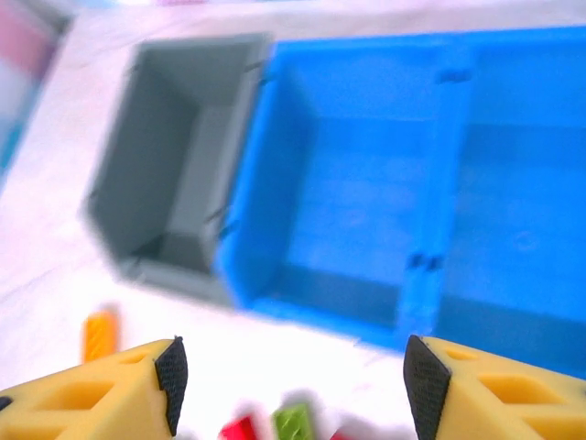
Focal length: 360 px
Relative to the gripper's fingertips, the more distant of the orange brick at [99, 335] and the blue bin at [413, 183] is the orange brick.
The side of the image the orange brick at [99, 335] must move toward to reach the green brick at [295, 423] is the right.
Measured against the blue bin at [413, 183], the grey bin at [174, 156] falls to the left in the image.
the on-screen vertical direction for getting the grey bin at [174, 156] to the green brick at [295, 423] is down
